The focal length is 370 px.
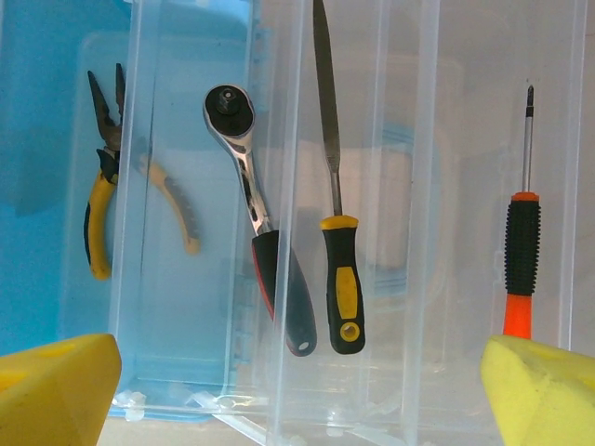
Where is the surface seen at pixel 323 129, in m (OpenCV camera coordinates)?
(0.013, -0.043, 0.169)

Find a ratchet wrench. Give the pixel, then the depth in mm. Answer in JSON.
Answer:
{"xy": [250, 177], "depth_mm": 196}

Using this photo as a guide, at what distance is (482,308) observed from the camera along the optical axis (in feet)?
0.907

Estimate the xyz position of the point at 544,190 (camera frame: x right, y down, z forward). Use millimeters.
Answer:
(191, -25, 278)

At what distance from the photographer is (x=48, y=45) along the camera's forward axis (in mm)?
247

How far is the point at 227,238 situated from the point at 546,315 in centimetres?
25.0

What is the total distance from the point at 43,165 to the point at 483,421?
0.372m

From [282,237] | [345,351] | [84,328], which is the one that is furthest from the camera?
[84,328]

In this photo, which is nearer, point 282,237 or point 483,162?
point 282,237

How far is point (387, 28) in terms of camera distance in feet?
0.918

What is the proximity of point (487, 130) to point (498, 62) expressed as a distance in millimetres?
54

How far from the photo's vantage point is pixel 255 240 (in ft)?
0.634

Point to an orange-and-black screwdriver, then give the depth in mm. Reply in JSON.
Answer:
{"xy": [522, 255], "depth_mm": 161}

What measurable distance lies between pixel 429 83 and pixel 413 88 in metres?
0.014

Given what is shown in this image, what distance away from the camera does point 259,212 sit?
0.196m

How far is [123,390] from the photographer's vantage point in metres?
0.189

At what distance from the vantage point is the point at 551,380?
70 mm

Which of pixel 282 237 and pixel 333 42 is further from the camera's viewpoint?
pixel 333 42

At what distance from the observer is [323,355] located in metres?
0.277

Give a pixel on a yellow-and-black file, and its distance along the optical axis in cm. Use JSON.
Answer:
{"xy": [338, 251], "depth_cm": 16.1}
